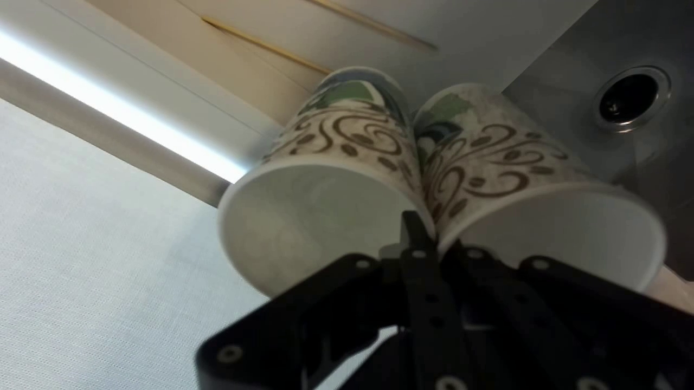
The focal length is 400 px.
Is the surface at (147, 92) more than 0.7 metres from where the picture was taken? Reply YES or NO.

NO.

Checking: how far is the surface at (178, 248) from the surface at (162, 169), in meters? Tell me briefly.

Straight line: 0.09 metres.

Give me the range from the camera to the surface at (148, 205). I need it in meters. Tell me briefly.

Around 0.35 metres.

